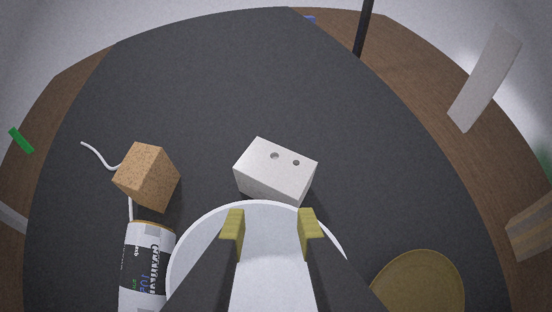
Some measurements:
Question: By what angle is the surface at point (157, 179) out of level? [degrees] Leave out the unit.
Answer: 90

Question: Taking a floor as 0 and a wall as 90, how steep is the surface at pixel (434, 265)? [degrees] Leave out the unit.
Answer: 29

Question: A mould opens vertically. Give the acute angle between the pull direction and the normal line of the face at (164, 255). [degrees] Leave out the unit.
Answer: 67

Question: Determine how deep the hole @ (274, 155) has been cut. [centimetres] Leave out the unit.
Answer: 0.5

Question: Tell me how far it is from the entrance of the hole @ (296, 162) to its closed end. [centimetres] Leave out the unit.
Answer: 0.8

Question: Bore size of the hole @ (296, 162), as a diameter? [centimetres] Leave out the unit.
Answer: 0.9

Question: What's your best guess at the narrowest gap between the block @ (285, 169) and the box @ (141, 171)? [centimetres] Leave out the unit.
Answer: 10.1

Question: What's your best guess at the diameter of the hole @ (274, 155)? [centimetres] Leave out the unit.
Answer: 1.1

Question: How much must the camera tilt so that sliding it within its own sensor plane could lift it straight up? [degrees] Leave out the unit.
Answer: 54

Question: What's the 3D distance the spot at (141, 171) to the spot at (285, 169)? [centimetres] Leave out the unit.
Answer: 18.1

